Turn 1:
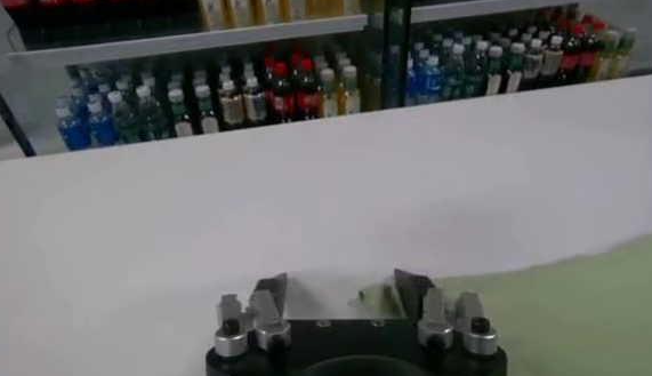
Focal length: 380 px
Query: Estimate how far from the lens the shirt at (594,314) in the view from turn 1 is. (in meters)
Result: About 0.210 meters
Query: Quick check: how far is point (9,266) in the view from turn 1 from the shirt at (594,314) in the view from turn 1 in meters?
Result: About 0.371 meters
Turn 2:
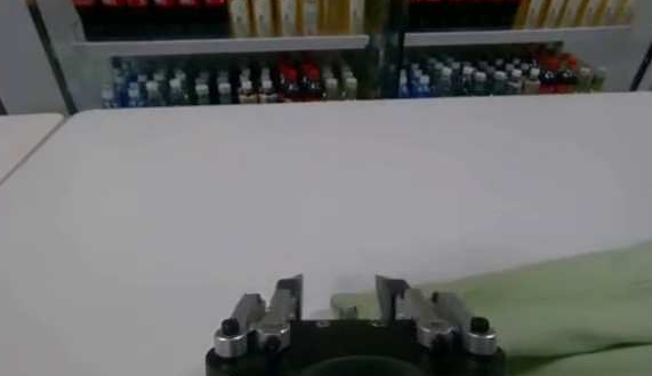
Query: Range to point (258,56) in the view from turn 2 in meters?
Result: About 1.457 meters
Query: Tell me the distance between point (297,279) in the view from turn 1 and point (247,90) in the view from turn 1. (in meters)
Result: About 0.936 meters
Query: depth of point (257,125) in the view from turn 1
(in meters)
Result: About 1.143 meters
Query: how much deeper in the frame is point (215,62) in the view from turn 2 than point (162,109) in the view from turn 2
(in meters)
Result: About 0.875 meters
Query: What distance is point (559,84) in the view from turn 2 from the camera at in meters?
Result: About 1.450 meters
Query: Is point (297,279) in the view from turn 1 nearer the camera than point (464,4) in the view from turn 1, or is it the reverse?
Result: Point (297,279) in the view from turn 1
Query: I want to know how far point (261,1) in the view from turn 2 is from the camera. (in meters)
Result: About 1.139 meters
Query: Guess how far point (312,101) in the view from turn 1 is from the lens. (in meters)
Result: About 1.142 meters
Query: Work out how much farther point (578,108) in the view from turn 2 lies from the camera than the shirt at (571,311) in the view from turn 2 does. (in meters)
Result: About 0.327 meters
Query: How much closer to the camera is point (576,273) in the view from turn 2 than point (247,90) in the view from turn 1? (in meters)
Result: 0.781 meters
